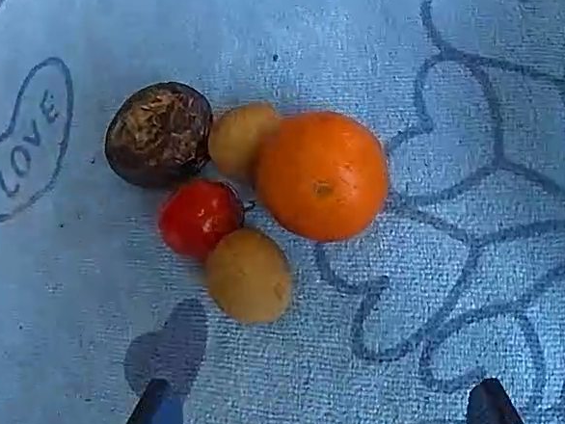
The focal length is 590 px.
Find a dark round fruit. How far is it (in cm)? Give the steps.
Location: (157, 135)
Opposite edges: (152, 187), (163, 82)
Size in the image = sqrt((163 - 152)^2 + (187 - 82)^2) = 106 px
True size: about 3.8 cm
Distance = focal length * true size / size in the image = 590 * 3.8 / 106 = 21.2 cm
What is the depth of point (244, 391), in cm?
18.0
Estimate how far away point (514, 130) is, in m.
0.18
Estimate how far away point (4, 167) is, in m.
0.24
